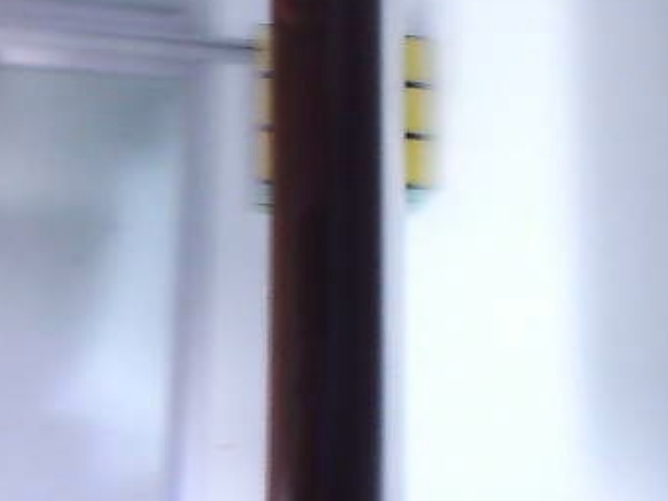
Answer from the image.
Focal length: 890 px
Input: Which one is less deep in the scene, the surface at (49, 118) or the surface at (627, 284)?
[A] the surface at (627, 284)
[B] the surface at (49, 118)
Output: [A]
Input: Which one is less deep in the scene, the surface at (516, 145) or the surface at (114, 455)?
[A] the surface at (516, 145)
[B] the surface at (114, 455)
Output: [A]
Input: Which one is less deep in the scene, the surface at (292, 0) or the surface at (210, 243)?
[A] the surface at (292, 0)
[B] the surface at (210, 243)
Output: [A]
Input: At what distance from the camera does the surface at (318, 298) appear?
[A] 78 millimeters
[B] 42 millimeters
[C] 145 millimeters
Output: [A]
